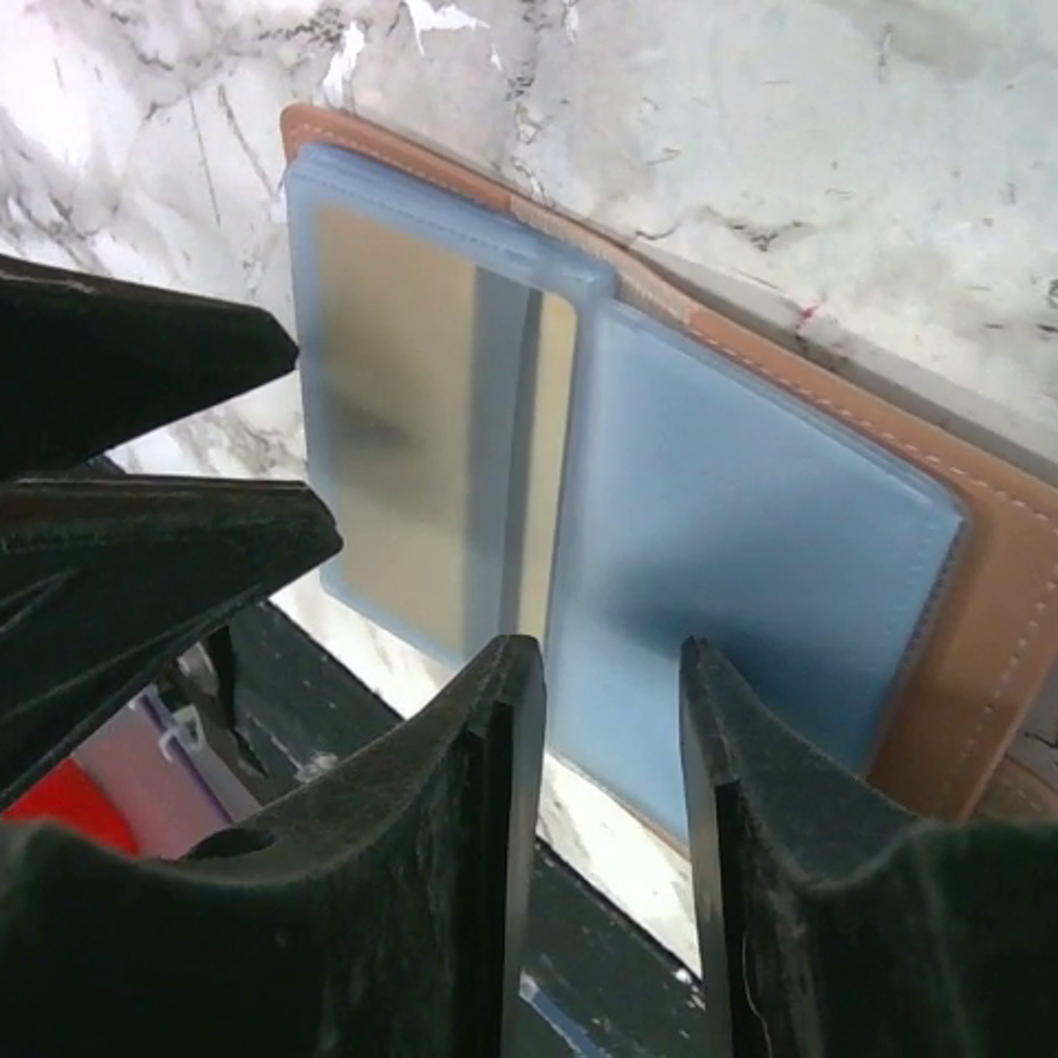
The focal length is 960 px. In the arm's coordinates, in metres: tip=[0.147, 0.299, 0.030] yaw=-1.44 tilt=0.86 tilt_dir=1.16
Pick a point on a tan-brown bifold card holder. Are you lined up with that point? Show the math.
Tan-brown bifold card holder: at (543, 397)
Where the gripper would land if lowered vertically: (650, 632)
Offset right in the image: about -0.022 m
Offset up in the image: about 0.035 m
Image right, in the arm's axes = (cos(yaw), sin(yaw)) = (cos(-1.44), sin(-1.44)) = (0.130, -0.991)
Image up, in the arm's axes = (-sin(yaw), cos(yaw)) = (0.991, 0.130)
Move = offset right * image right + offset up * image up = -0.022 * (0.130, -0.991) + 0.035 * (0.991, 0.130) = (0.032, 0.026) m
New position = tip + move = (0.147, 0.299) + (0.032, 0.026) = (0.179, 0.325) m
Distance to move = sqrt(0.032^2 + 0.026^2) = 0.041 m
Lined up (within 0.02 m)? 0.041 >= 0.02, so no
